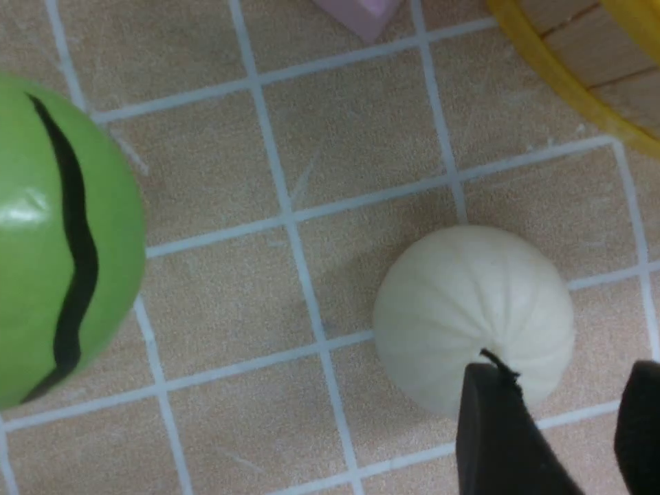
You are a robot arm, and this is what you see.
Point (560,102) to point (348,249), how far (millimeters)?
73 millimeters.
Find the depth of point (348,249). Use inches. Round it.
7 inches.
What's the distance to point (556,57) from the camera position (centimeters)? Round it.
16 centimeters.
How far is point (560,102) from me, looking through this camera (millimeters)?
178 millimeters.
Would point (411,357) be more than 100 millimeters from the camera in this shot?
Yes.
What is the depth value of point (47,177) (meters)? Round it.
0.12 meters.
